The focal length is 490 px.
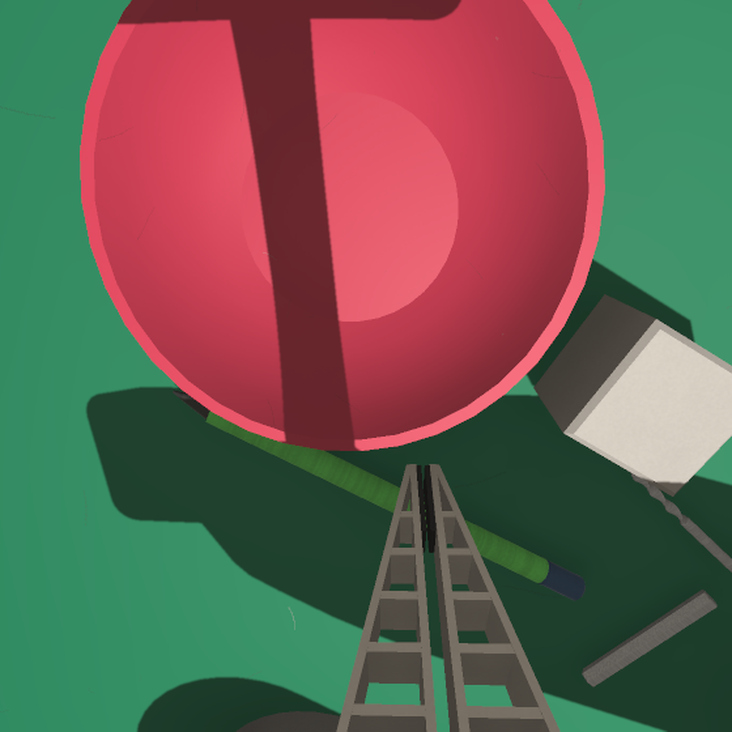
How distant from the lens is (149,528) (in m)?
0.17

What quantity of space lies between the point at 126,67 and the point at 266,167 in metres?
0.04

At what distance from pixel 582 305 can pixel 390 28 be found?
0.08 m

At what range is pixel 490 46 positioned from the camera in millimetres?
99

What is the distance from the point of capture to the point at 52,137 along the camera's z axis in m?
0.13

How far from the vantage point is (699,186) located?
0.400 ft

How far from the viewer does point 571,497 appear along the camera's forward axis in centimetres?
15.2

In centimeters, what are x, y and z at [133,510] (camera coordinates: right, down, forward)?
(-7.9, 4.9, 16.8)

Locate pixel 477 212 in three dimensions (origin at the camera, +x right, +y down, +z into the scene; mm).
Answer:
(28, -38, 121)

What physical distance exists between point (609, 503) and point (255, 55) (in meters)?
0.16

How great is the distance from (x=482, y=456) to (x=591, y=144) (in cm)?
9.1

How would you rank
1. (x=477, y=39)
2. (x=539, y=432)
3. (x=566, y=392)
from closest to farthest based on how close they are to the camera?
(x=477, y=39) < (x=566, y=392) < (x=539, y=432)

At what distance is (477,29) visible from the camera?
3.83 inches

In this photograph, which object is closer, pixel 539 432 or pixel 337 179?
pixel 337 179

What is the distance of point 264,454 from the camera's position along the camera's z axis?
0.513ft

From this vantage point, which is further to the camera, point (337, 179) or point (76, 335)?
point (76, 335)

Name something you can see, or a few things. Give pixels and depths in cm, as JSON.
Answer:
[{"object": "bowl", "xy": [343, 204], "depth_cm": 12.6}, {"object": "block", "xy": [641, 395], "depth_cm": 10.8}, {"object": "pen", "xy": [387, 499], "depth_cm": 14.9}]

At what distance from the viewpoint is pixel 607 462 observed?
148mm
